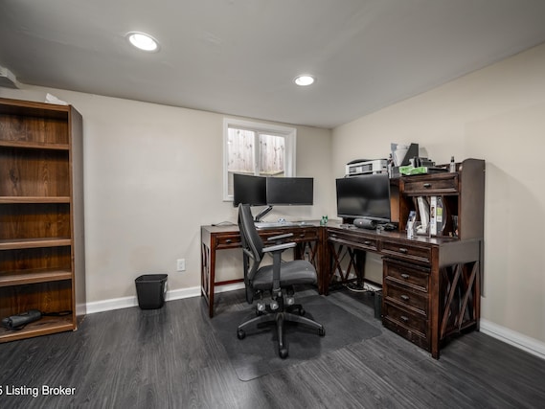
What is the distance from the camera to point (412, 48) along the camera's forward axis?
5.49 feet

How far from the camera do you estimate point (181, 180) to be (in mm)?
2786

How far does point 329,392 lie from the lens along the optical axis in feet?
4.56

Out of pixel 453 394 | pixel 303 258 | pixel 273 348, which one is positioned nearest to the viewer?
pixel 453 394

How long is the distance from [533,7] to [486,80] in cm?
70

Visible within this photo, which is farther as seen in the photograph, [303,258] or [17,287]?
[303,258]

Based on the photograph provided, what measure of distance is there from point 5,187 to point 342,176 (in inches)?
143

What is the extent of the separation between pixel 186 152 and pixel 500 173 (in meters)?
2.99

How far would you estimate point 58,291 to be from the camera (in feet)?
7.37

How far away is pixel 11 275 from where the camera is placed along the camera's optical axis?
200 centimetres

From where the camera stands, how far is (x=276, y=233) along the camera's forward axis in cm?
258

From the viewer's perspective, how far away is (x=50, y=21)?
1426 mm

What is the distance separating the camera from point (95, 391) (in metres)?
1.40

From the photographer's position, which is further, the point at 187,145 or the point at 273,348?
the point at 187,145

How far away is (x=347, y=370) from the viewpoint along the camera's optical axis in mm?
1572

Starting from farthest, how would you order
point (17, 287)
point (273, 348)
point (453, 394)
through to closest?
point (17, 287) > point (273, 348) > point (453, 394)

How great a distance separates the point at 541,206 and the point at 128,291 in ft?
12.1

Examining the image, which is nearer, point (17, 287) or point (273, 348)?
point (273, 348)

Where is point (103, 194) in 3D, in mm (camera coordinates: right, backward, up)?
(-1737, -2460, 99)

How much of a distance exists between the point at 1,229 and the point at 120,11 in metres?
2.11

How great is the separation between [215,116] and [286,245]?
1.97 m

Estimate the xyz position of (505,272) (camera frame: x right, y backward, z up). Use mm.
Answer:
(1846, -1872, -539)

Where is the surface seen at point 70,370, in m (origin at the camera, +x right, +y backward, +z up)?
(-1.33, -1.57, -1.09)
